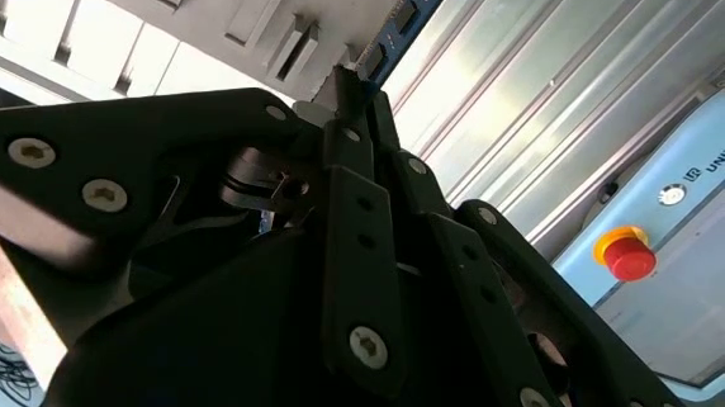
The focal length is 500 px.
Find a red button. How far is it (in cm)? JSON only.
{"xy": [630, 260], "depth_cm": 32.7}
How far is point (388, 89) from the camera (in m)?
0.323
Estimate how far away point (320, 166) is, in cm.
11.1
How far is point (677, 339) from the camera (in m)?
0.405
